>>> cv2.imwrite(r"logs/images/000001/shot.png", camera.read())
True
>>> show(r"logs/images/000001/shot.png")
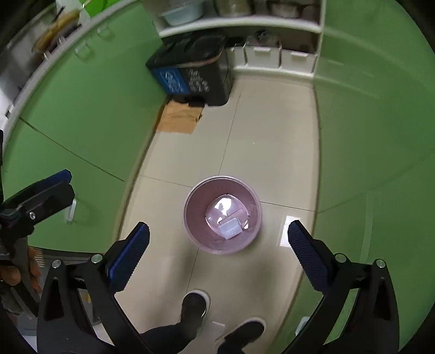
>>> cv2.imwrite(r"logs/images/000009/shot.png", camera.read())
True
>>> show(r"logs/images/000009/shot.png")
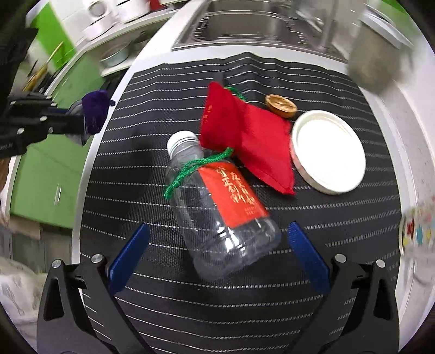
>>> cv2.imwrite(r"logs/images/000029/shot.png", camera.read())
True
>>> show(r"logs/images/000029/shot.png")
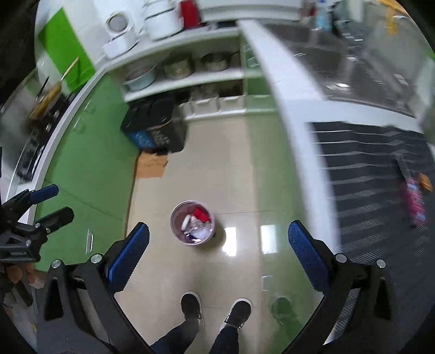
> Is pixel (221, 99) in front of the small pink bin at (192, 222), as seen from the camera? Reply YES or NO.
NO
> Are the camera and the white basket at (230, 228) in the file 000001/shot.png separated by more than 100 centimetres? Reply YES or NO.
NO
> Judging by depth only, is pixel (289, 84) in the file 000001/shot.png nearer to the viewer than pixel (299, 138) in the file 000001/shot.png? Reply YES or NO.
NO
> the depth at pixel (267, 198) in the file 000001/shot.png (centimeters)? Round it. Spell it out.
Sixty-nine centimetres
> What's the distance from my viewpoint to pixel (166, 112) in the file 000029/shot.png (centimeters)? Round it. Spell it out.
One hundred centimetres
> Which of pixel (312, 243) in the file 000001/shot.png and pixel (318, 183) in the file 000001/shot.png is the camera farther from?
Pixel (318, 183) in the file 000001/shot.png
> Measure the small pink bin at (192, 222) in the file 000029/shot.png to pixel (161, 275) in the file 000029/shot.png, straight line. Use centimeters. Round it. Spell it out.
Forty-three centimetres
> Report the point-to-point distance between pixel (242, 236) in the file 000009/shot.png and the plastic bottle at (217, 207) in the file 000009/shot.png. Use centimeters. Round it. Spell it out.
Two centimetres
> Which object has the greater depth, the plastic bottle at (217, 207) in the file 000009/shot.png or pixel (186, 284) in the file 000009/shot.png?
Pixel (186, 284) in the file 000009/shot.png
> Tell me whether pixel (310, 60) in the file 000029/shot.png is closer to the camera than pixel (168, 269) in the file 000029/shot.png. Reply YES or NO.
YES
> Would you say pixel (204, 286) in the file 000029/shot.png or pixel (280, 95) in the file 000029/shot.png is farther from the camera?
Pixel (204, 286) in the file 000029/shot.png
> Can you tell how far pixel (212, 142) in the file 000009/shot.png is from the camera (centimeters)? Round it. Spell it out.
Eleven centimetres
